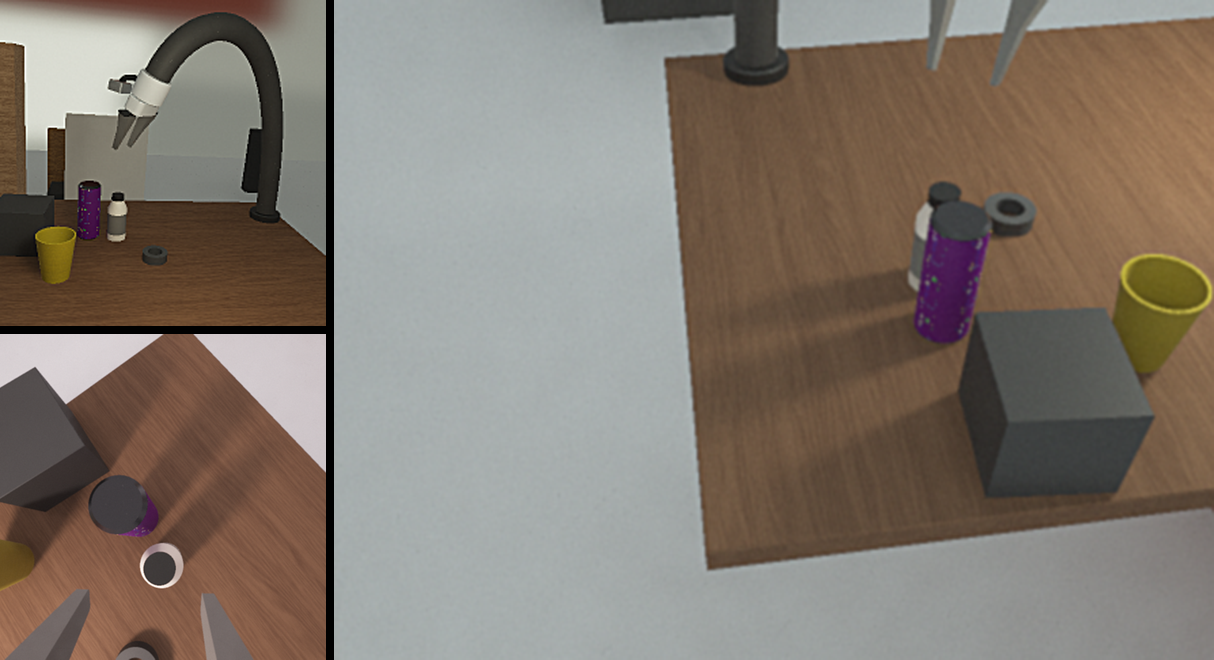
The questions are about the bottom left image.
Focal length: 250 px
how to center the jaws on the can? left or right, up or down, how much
left by 0.031 metres; up by 0.011 metres
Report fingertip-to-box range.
about 0.229 metres
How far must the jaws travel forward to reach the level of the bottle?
about 0.106 metres
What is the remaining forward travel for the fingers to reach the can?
about 0.107 metres
